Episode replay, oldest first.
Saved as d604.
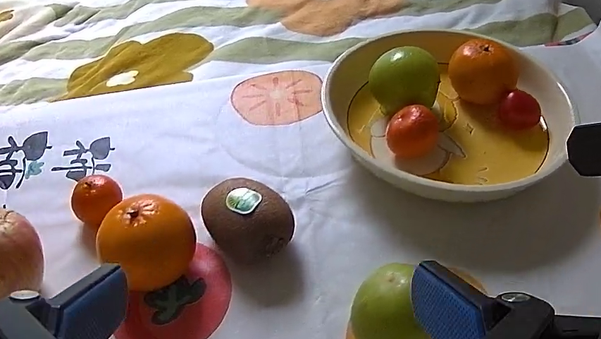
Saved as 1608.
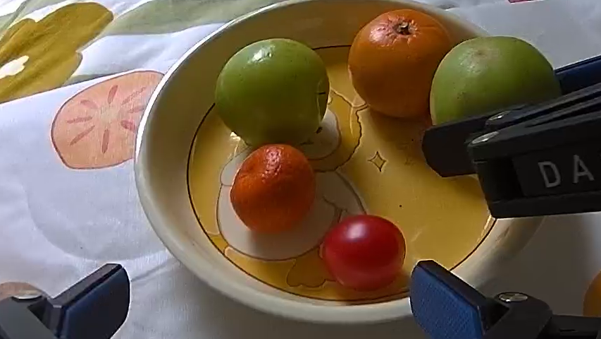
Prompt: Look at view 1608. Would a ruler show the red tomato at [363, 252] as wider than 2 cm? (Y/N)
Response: Y

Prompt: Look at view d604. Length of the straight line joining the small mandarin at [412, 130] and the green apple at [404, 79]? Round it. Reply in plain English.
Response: It comes to 5 cm.

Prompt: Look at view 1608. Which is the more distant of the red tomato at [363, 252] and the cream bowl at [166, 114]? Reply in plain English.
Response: It's the cream bowl.

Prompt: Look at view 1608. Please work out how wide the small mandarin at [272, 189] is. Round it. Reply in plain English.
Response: I'd say 4 cm.

